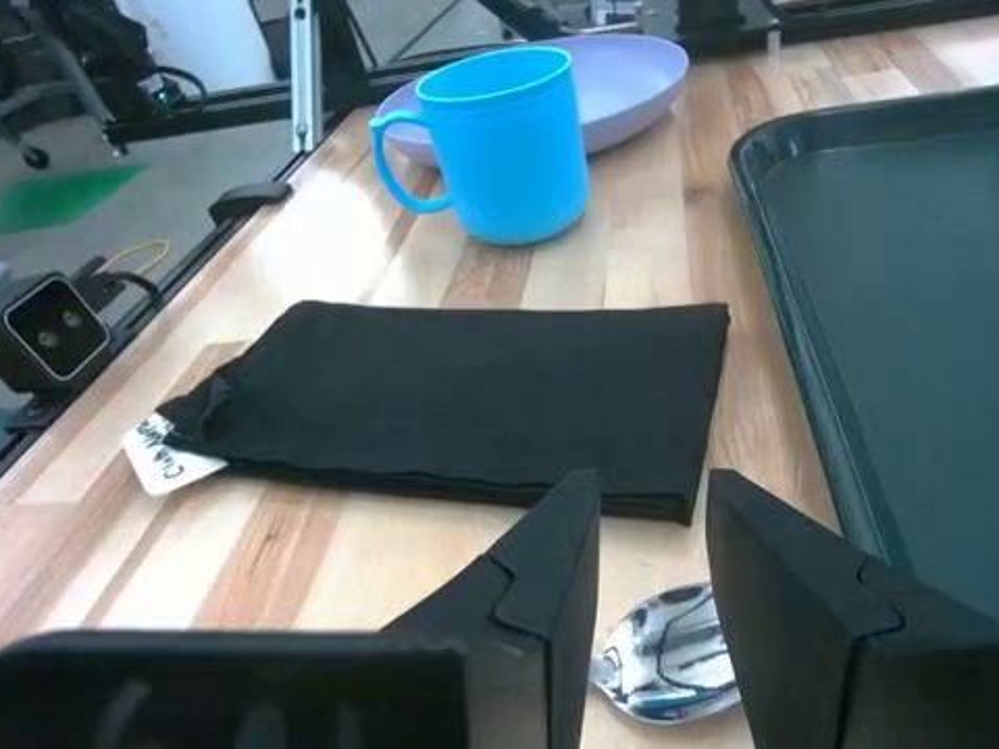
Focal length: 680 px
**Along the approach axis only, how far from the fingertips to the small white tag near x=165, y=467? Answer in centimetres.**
approximately 15 centimetres

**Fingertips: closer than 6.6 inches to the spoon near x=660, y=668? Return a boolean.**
true

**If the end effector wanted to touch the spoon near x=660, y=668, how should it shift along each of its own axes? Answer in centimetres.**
right: 1 centimetre / down: 9 centimetres / forward: 5 centimetres

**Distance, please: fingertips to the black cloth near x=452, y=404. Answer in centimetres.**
approximately 19 centimetres

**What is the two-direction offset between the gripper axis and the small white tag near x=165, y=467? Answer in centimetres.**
left: 18 centimetres / down: 8 centimetres

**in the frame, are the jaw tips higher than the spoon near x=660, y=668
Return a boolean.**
true

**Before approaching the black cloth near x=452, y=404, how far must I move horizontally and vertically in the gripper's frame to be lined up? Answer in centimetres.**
left: 7 centimetres / down: 6 centimetres

